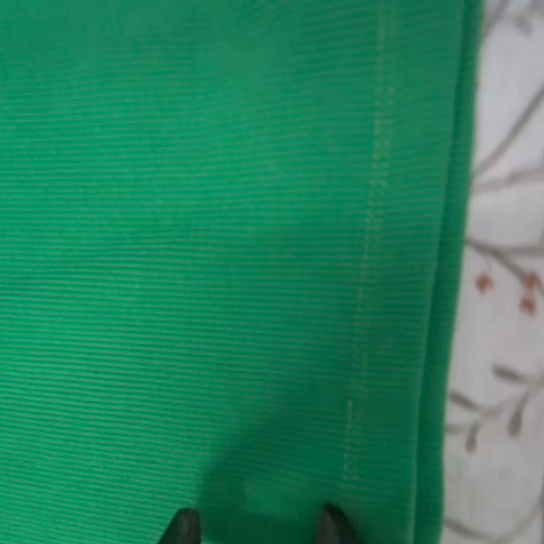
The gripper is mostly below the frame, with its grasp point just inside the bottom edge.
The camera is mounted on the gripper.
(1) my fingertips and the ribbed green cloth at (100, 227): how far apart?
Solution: 8.3 cm
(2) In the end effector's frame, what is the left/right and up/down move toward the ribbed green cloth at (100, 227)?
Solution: left: 4.0 cm / up: 6.5 cm
